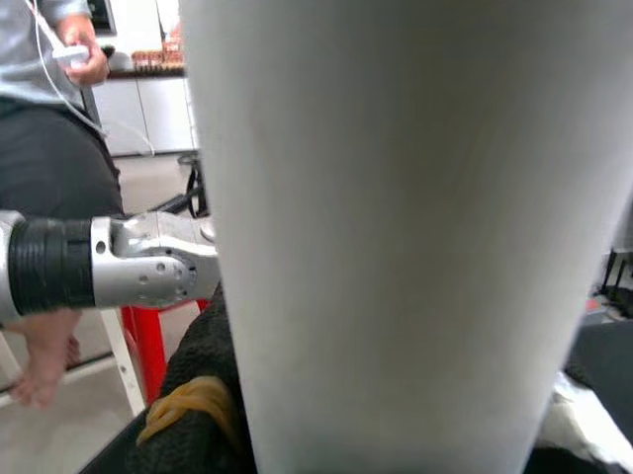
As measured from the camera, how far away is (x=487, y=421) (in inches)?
2.43

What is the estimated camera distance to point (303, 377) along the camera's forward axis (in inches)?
2.44

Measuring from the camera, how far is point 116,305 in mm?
251

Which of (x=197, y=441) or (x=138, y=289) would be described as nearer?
(x=197, y=441)

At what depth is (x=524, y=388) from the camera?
6.1 centimetres

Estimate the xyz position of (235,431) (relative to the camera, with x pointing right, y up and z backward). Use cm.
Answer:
(-1.4, -3.4, -6.8)

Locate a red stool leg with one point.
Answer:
[148,346]

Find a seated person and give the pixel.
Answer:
(49, 129)

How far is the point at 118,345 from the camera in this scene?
0.827 metres

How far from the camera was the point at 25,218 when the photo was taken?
24.0 centimetres

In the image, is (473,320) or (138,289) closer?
(473,320)

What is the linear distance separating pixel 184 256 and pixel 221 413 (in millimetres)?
200

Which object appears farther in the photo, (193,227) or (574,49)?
(193,227)

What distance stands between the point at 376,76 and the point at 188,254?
8.96 inches

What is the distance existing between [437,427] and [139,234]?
232 mm

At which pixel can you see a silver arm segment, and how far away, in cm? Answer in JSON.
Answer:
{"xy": [120, 262], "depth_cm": 24.3}

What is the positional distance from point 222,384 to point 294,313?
0.022 meters

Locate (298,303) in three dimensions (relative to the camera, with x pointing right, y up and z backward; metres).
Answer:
(-0.003, -0.010, -0.057)

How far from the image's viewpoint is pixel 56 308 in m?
0.240

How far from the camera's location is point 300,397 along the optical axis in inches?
2.51
